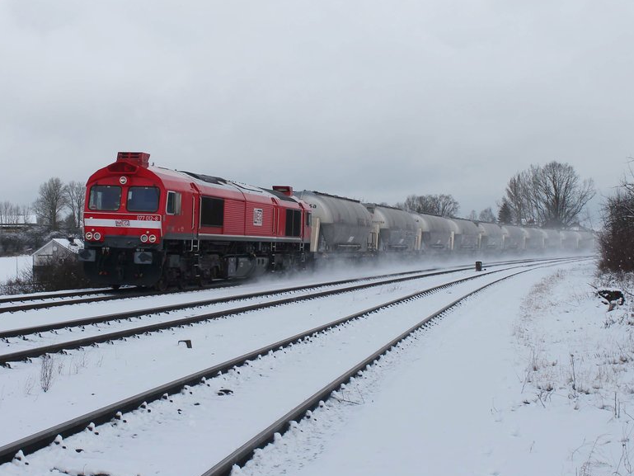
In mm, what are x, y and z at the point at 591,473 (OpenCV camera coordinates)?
(2165, 1852, 5148)

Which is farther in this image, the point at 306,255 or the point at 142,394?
the point at 306,255

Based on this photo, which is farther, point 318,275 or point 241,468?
point 318,275

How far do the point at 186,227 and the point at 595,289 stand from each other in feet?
40.4

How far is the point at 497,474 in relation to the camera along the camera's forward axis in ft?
16.8

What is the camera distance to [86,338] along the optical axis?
9.27m

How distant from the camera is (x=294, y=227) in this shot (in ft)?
86.3

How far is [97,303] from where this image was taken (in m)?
14.7

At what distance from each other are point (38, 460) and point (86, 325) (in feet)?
22.3

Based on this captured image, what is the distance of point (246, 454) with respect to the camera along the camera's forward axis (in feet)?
16.5

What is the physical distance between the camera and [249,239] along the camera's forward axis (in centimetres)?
2205

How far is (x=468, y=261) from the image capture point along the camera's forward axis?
55.6 meters

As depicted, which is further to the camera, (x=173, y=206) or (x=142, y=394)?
(x=173, y=206)

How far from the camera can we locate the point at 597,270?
91.9 feet

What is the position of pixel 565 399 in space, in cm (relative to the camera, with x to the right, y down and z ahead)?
(287, 186, 746)

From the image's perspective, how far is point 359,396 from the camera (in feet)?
24.7

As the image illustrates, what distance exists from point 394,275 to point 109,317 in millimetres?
21047

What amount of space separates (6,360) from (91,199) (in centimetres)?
1021

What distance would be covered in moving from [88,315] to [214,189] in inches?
322

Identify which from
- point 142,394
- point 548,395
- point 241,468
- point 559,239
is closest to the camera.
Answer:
point 241,468

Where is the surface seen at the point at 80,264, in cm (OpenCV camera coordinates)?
(-884, 98, 2306)

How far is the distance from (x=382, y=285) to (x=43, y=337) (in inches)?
617

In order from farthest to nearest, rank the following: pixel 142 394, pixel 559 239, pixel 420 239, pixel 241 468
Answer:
pixel 559 239, pixel 420 239, pixel 142 394, pixel 241 468
